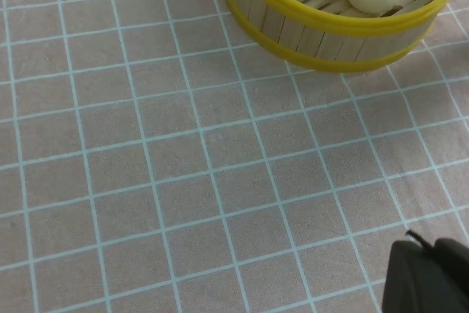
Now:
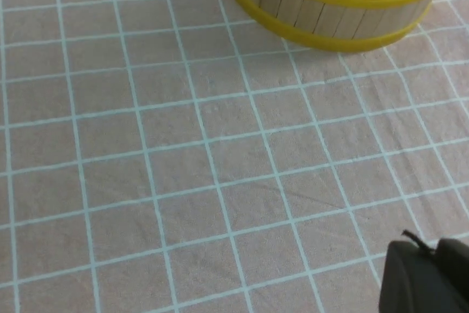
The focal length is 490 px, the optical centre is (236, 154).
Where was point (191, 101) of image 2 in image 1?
[196, 130]
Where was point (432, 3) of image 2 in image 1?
[437, 18]
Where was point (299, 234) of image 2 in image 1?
[301, 263]
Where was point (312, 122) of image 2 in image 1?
[314, 147]
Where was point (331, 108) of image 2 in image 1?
[333, 132]
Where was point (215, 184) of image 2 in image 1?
[220, 214]
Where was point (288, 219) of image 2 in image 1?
[290, 247]
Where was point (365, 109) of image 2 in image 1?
[367, 132]
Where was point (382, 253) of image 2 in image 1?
[382, 279]
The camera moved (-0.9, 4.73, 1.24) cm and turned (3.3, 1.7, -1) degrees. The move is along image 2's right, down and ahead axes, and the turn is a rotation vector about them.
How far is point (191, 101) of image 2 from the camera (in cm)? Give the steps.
Same point in image 1: (196, 130)
Lens distortion: small
With the camera's turn undone = (196, 130) rotated by (-3.3, -1.7, 1) degrees = (182, 157)
Disparity in y = 157 - 101 = 56 px
Pixels from centre = 157 - 154 = 3 px
Depth = (focal length * move down - pixels from centre * move ahead) / disparity = (490 * 4.73 - 3 * 1.24) / 56 = (2317.7 - 3.72) / 56 = 2313.98 / 56 = 41.3 cm
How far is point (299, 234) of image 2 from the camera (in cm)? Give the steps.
Same point in image 1: (301, 263)
Lens distortion: small
With the camera's turn undone = (301, 263) rotated by (-3.3, -1.7, 1) degrees = (285, 294)
Disparity in y = 294 - 234 = 60 px
Pixels from centre = 294 - 154 = 140 px
Depth = (focal length * move down - pixels from centre * move ahead) / disparity = (490 * 4.73 - 140 * 1.24) / 60 = (2317.7 - 173.6) / 60 = 2144.1 / 60 = 35.7 cm
